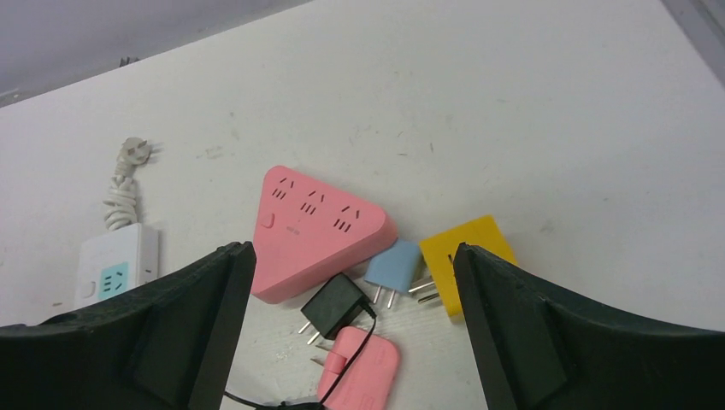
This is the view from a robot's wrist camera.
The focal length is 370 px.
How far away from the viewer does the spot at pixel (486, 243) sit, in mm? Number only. 269
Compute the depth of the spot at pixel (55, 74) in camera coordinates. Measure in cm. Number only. 60.5
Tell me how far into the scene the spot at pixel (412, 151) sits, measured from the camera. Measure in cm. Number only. 38.2
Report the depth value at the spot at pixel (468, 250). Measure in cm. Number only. 13.4
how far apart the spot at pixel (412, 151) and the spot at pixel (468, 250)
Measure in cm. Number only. 25.8
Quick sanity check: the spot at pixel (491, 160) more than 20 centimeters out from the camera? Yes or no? Yes.
